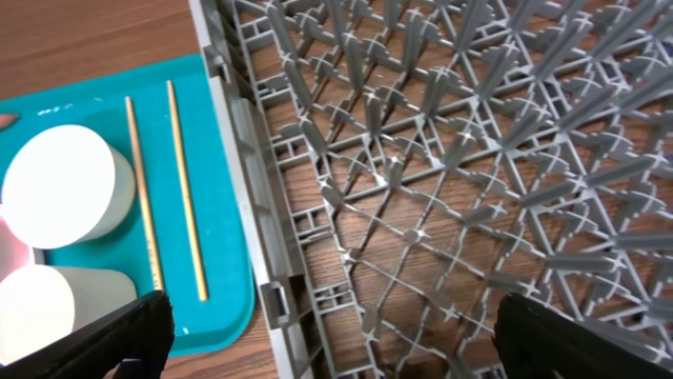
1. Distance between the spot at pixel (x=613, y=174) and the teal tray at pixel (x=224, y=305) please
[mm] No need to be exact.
342mm.
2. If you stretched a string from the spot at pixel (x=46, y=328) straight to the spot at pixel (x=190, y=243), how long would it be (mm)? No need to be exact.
123mm.
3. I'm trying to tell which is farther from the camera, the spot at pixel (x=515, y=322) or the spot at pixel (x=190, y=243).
The spot at pixel (x=190, y=243).
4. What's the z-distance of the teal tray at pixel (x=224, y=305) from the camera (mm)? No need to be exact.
324mm.
